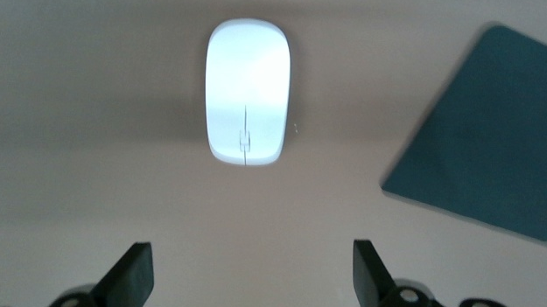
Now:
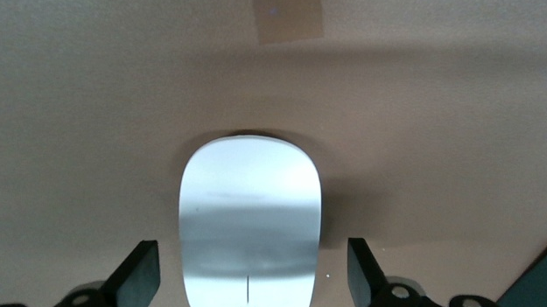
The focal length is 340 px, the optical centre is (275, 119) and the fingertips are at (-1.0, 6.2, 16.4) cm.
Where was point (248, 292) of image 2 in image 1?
[246, 118]
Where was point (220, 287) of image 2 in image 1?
[228, 111]
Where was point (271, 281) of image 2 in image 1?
[260, 109]
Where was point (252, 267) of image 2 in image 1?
[249, 101]
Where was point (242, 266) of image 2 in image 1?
[243, 100]
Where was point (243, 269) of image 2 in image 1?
[243, 102]
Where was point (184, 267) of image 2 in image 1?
[207, 110]
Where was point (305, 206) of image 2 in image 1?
[281, 66]
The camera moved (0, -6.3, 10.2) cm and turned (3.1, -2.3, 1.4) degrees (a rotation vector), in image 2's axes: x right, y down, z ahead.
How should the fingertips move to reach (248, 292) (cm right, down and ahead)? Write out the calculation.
Match in image 1: (246, 118)
Lens distortion: small
Without the rotation = (246, 118) rotated by (-3.1, 2.3, -1.4) degrees = (260, 137)
Shift in y = 137 - 292 = -155 px
Pixels from centre = 137 - 119 = 18 px
Depth = (focal length × move down - pixels from centre × move ahead) / shift = (340 × (-6.3) - 18 × 10.2) / (-155) = (-2142 - 183.6) / (-155) = -2325.6 / (-155) = 15.0 cm
Right of the camera = (x - centre x) × depth / focal length = (248 - 275) × 15.0 / 340 = -1.2 cm
Down from the camera = (y - centre y) × depth / focal length = (292 - 119) × 15.0 / 340 = 7.6 cm
From the fingertips = (right, down, depth) - fingertips = (-1.2, 7.6, 15.0) - (-1.0, 6.2, 16.4) = (-0.2, 1.4, -1.4) cm
Between the fingers? maybe
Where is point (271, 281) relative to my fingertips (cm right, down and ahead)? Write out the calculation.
Match in image 1: (260, 109)
Lens distortion: small
Without the rotation = (260, 109) rotated by (-3.1, 2.3, -1.4) degrees = (274, 128)
Shift in y = 128 - 281 = -153 px
Pixels from centre = 128 - 119 = 9 px
Depth = (focal length × move down - pixels from centre × move ahead) / shift = (340 × (-6.3) - 9 × 10.2) / (-153) = (-2142 - 91.8) / (-153) = -2233.8 / (-153) = 14.6 cm
Right of the camera = (x - centre x) × depth / focal length = (271 - 275) × 14.6 / 340 = -0.2 cm
Down from the camera = (y - centre y) × depth / focal length = (281 - 119) × 14.6 / 340 = 7.0 cm
From the fingertips = (right, down, depth) - fingertips = (-0.2, 7.0, 14.6) - (-1.0, 6.2, 16.4) = (0.8, 0.8, -1.8) cm
Between the fingers? yes
